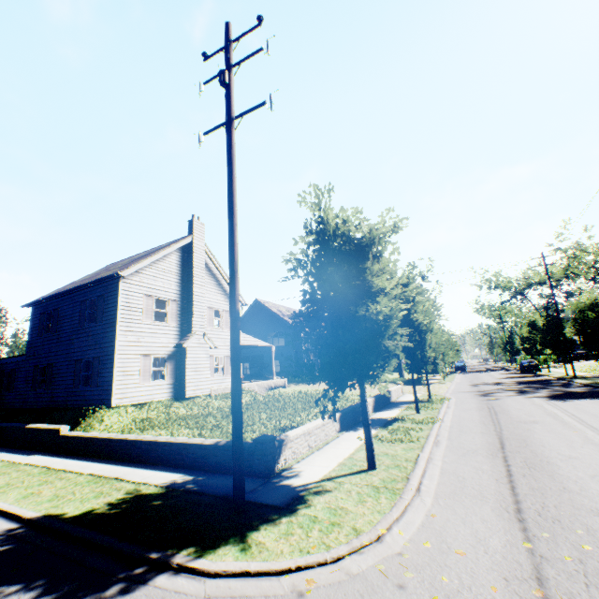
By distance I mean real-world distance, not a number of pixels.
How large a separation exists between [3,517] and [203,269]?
16.5 m

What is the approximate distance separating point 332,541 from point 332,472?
3044 mm

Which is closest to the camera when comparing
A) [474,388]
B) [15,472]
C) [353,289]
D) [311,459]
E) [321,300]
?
[353,289]

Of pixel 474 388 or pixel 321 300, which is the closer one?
pixel 321 300

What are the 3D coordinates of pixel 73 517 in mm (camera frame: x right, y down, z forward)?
(-4522, 4354, 5992)

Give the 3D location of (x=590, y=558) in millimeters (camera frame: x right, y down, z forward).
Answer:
(3758, 3347, 3873)

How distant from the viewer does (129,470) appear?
350 inches

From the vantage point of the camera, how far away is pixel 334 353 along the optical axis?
738cm

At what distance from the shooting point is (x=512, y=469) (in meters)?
7.07

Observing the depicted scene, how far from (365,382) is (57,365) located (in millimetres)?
19467

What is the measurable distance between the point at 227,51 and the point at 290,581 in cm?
1081

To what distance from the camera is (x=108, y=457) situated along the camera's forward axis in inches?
418

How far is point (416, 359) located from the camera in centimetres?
1469

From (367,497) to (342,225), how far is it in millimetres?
6565

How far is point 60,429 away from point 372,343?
13.4 metres

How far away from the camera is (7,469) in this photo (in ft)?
32.8

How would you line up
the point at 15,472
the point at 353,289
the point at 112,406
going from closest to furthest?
1. the point at 353,289
2. the point at 15,472
3. the point at 112,406

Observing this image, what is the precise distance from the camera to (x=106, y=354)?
16000 millimetres

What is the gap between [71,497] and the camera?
23.1 ft

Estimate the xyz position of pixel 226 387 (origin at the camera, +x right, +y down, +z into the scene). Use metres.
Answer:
(-5.39, 6.49, 21.98)

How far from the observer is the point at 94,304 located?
18406 millimetres

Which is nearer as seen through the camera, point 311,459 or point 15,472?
point 311,459
